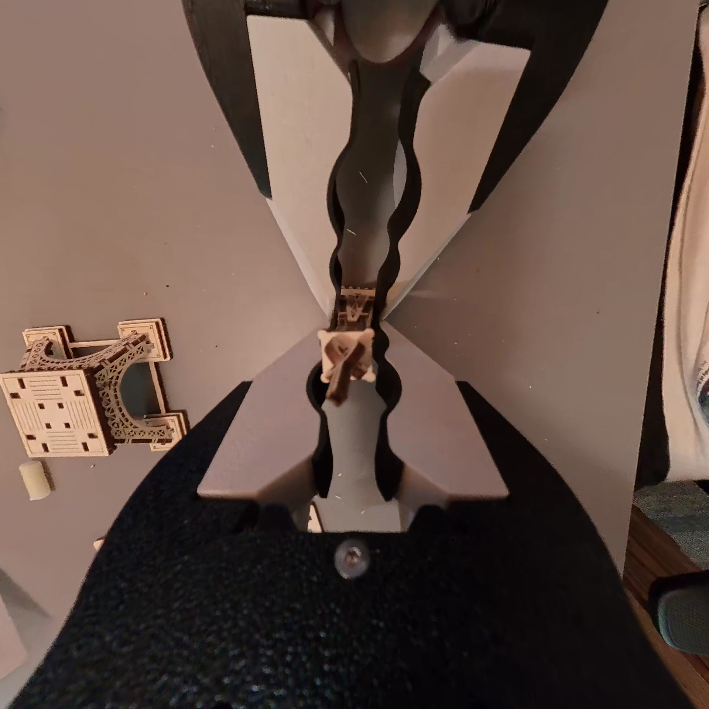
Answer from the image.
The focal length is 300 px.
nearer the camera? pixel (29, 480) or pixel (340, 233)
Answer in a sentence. Pixel (340, 233) is in front.
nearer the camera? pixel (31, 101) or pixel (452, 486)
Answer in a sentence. Pixel (452, 486) is in front.
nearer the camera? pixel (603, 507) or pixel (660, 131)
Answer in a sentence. Pixel (660, 131) is in front.
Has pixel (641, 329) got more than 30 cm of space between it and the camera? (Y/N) N
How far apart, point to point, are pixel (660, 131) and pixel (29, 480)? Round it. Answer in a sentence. The distance is about 41 cm.
